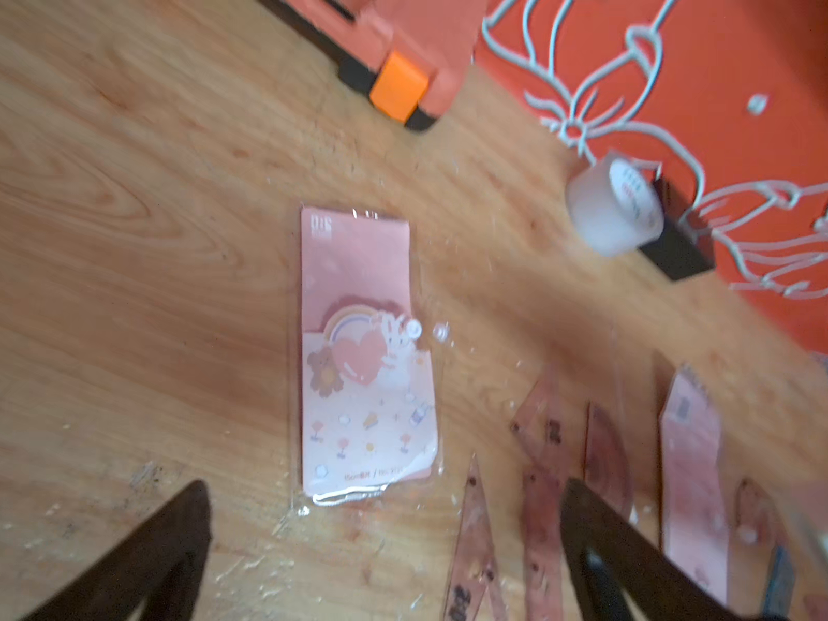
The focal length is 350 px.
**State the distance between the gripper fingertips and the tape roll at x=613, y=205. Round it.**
37 cm

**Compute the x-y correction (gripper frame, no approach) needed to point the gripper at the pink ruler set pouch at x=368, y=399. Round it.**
Left by 1 cm and down by 5 cm

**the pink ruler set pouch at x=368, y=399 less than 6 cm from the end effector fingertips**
No

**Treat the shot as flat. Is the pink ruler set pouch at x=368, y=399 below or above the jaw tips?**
Above

